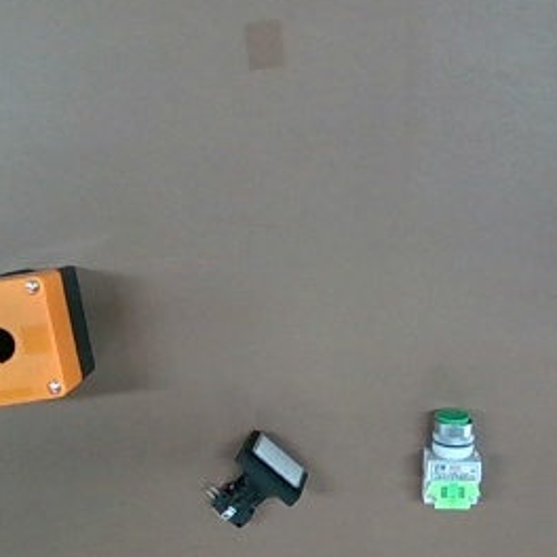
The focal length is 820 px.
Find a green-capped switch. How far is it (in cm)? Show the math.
Pixel: (450, 461)
Edge pixels: (450, 510), (456, 411)
Apparent span = sqrt((456 - 450)^2 + (510 - 411)^2) = 99 px
Physical span: about 6.7 cm
Depth = focal length * physical span / apparent span = 820 * 6.7 / 99 = 55.5 cm
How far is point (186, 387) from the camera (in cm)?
57.1
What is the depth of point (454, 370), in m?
0.569
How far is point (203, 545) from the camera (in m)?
0.591
